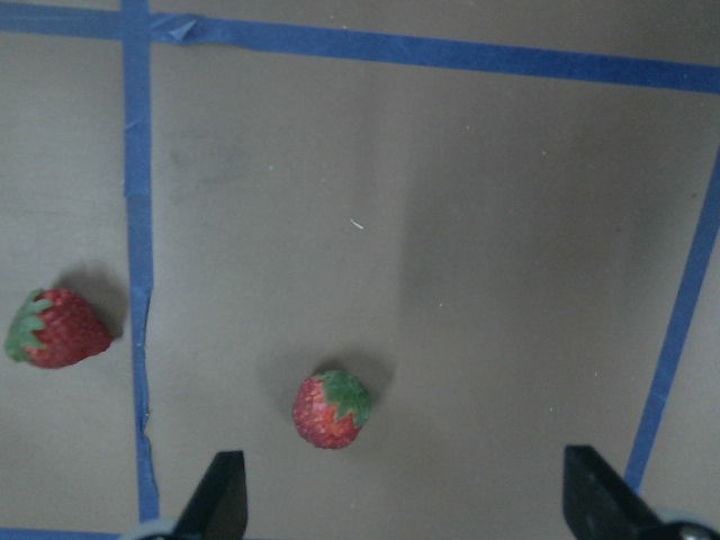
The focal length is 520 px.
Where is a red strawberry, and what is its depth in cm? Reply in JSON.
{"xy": [56, 331], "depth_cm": 19.5}
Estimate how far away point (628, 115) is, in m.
0.204
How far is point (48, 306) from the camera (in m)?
0.196
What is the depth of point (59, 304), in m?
0.199
